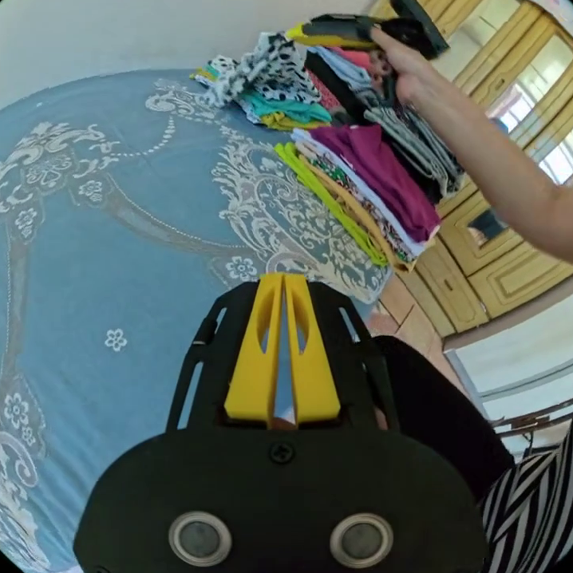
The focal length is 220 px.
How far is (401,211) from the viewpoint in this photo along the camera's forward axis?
319 mm

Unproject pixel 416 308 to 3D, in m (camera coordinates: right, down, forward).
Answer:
(0.772, 0.132, 1.205)

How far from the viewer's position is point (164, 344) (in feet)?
0.576

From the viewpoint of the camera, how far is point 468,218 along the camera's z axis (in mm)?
812

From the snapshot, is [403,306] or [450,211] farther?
[403,306]

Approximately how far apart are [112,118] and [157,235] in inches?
12.03

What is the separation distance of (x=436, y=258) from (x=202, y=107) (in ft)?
3.961

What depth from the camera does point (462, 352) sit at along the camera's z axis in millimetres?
1001

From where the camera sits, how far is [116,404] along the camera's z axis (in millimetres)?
134

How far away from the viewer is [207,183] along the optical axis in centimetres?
28.1

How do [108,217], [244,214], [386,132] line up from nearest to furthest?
[108,217] < [244,214] < [386,132]

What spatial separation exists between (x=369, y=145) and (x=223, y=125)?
0.293 meters

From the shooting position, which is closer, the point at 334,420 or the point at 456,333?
the point at 334,420

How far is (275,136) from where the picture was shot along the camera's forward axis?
0.423m

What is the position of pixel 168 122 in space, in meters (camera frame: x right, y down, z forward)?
(-0.215, -0.300, 0.310)

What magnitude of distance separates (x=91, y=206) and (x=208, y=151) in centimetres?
20.3

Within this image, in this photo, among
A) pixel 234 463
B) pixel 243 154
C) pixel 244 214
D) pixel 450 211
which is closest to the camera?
pixel 234 463

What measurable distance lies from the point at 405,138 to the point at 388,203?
37.8 cm

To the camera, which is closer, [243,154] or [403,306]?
[243,154]

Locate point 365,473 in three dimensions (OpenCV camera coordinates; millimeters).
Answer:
(20, 46, 42)

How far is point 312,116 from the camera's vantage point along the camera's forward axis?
49.0 centimetres

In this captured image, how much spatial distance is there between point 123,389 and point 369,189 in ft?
1.337

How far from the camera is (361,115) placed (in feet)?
1.962
